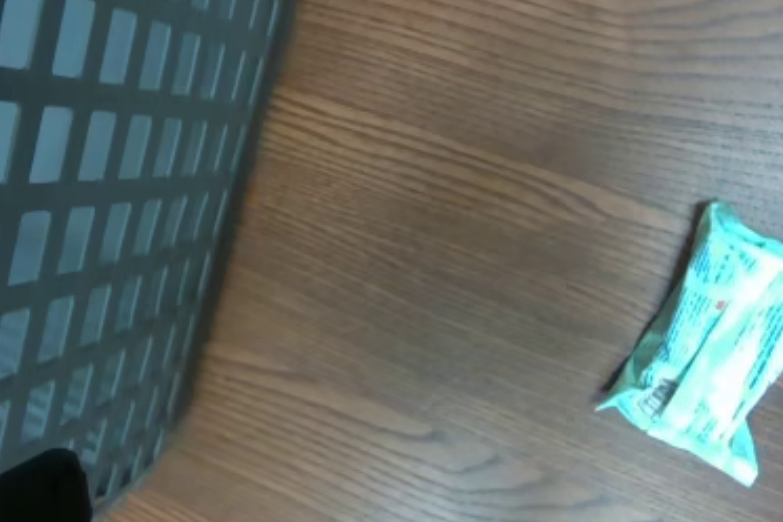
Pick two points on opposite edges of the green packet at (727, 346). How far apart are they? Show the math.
Physical size ~ 11.5 cm
Edges: (677, 444), (781, 244)
Size in the image = sqrt((781 - 677)**2 + (444 - 244)**2) = 225 px
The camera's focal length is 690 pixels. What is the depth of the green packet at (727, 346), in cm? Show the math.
Depth = focal length * physical size / size in the image = 690 * 11.5 / 225 = 35.3 cm
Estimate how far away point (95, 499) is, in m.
0.36
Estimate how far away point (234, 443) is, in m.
0.44
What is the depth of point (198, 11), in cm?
28.9
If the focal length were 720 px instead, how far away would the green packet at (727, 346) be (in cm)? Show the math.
Depth = focal length * physical size / size in the image = 720 * 11.5 / 225 = 36.8 cm
